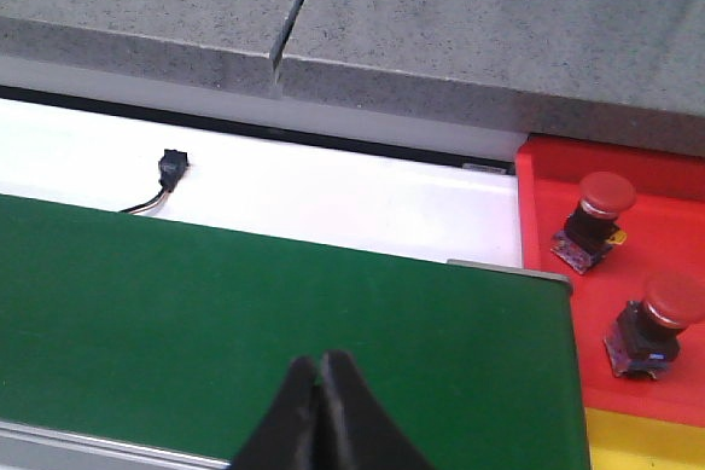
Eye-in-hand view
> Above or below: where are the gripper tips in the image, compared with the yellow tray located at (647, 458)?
Above
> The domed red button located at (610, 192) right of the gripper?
Yes
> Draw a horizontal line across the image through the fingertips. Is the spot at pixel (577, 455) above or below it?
Below
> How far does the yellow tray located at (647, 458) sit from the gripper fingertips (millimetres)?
~342 millimetres
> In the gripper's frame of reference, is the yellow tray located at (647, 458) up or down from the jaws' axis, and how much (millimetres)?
Down 187 millimetres
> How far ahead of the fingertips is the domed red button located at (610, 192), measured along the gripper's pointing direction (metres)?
~0.30 metres
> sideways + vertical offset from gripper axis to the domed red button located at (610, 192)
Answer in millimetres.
Right 199 millimetres and down 45 millimetres
